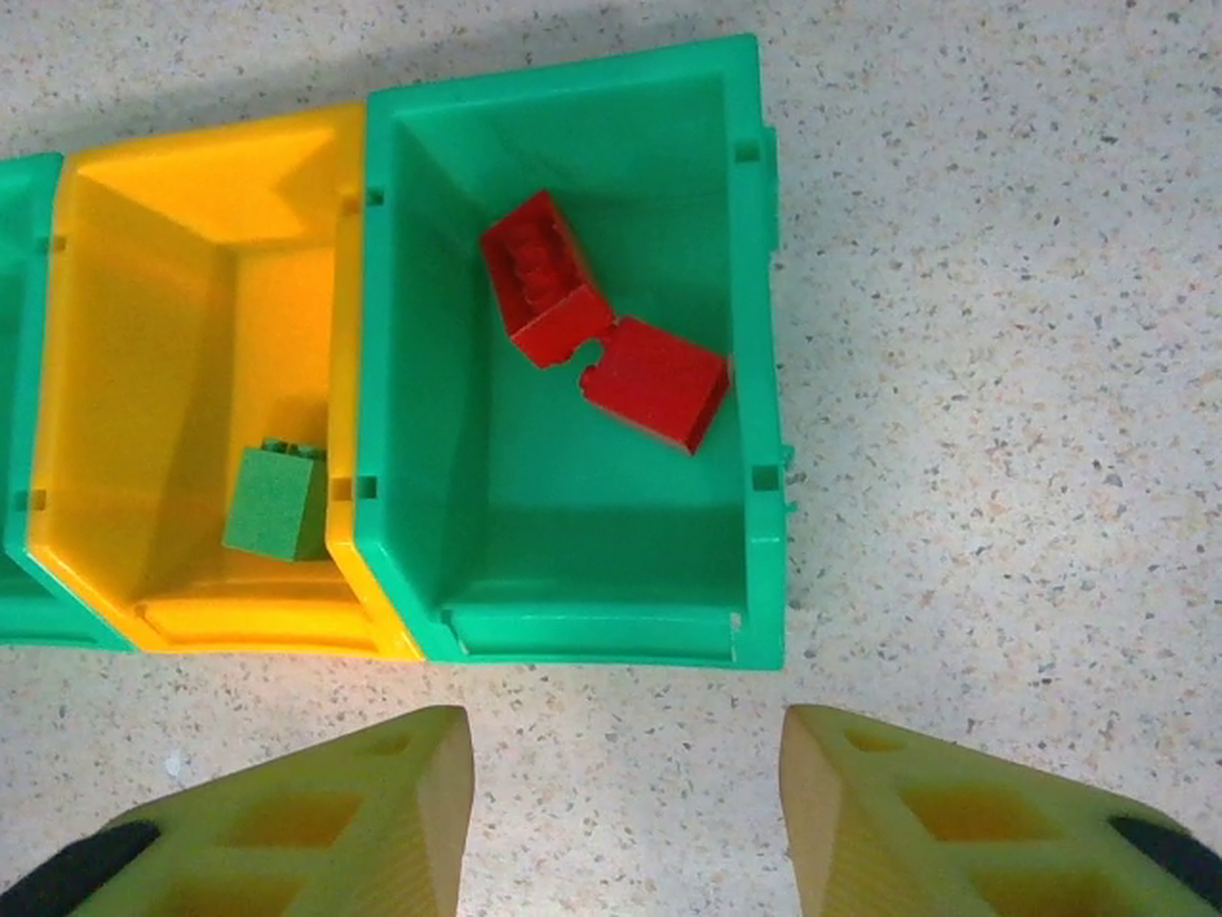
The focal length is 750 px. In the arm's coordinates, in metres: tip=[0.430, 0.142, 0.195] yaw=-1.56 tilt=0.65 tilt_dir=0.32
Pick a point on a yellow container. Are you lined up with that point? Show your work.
Yellow container: pixel (134, 383)
Going straight down, the gripper lands at: (725, 650)
Error right in the image: about -0.212 m
Error up in the image: about 0.094 m
Image right, in the arm's axes = (cos(yaw), sin(yaw)) = (cos(-1.56), sin(-1.56)) = (0.011, -1.000)
Image up, in the arm's axes = (-sin(yaw), cos(yaw)) = (1.000, 0.011)
Move = error right * image right + error up * image up = -0.212 * (0.011, -1.000) + 0.094 * (1.000, 0.011) = (0.092, 0.213) m
Target = tip + move = (0.430, 0.142) + (0.092, 0.213) = (0.522, 0.355) m
Distance to move = sqrt(0.092^2 + 0.213^2) = 0.232 m
Lined up (within 0.02 m)? 0.232 >= 0.02, so no
